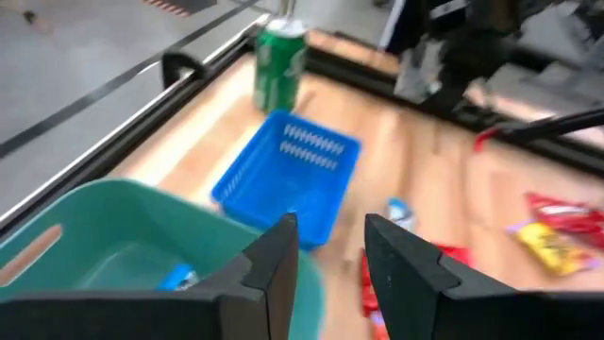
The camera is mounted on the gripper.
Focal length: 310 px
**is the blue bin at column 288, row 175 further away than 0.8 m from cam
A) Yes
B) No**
B)

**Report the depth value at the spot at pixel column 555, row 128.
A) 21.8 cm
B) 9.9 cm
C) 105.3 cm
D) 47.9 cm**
D)

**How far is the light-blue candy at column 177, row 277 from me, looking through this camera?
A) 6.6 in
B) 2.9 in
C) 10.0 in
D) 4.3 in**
C)

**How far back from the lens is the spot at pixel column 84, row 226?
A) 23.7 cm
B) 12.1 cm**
A)

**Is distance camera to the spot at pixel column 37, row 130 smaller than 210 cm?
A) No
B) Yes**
B)

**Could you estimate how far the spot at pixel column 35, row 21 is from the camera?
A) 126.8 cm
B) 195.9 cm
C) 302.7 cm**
B)

